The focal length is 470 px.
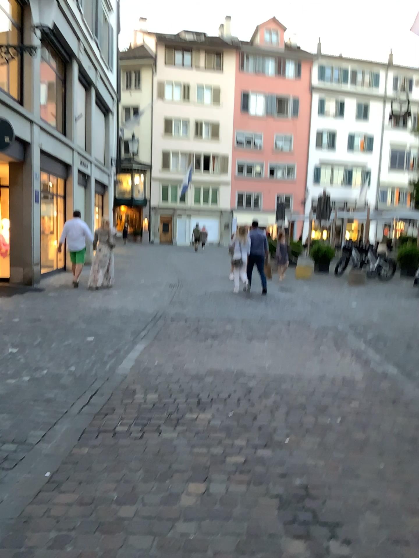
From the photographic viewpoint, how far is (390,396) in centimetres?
380

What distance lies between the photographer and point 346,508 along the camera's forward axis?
2.34 m

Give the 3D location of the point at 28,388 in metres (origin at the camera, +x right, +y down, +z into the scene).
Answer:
(-1.56, 1.00, 4.03)

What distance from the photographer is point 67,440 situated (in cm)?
309

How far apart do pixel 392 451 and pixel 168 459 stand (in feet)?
4.81

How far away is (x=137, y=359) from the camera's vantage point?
16.4ft

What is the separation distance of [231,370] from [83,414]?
1559mm

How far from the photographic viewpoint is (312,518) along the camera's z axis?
2219 millimetres

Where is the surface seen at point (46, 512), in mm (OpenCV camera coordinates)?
(-793, 1167, 2271)

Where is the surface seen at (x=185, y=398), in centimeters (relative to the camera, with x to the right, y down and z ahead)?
(-19, 104, 383)

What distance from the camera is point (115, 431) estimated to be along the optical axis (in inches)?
126

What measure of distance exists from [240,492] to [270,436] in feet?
2.32

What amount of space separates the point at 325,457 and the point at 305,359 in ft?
6.50

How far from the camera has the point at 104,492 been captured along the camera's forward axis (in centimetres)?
244

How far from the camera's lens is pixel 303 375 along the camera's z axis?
4309mm

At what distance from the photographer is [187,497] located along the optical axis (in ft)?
7.87
